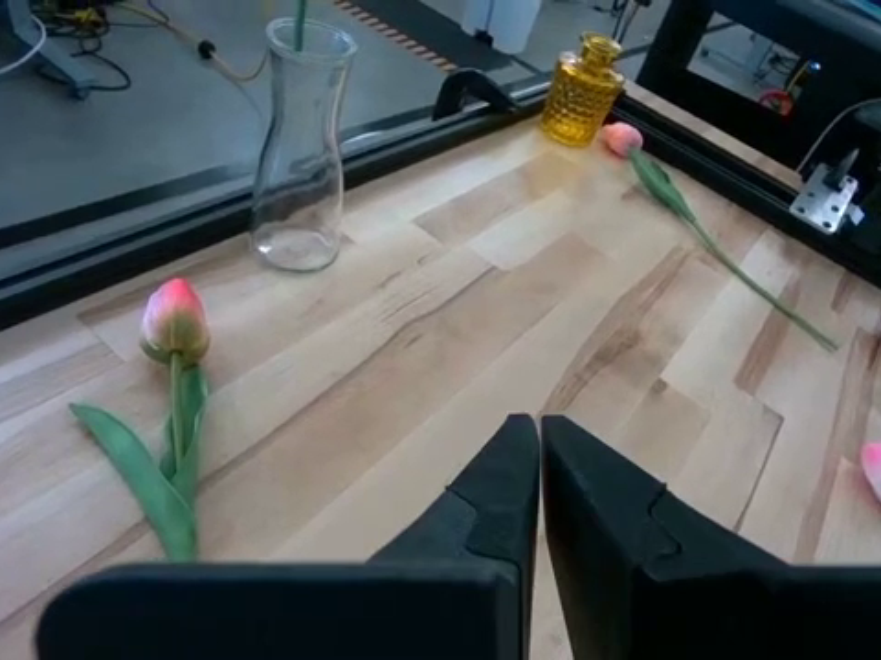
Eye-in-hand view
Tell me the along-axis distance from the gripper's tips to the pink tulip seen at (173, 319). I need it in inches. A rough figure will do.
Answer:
7 inches
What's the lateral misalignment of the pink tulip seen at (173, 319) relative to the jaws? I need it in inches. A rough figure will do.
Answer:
7 inches to the left
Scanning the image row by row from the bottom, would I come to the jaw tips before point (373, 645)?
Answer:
no
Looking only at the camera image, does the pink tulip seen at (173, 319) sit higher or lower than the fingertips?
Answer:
higher
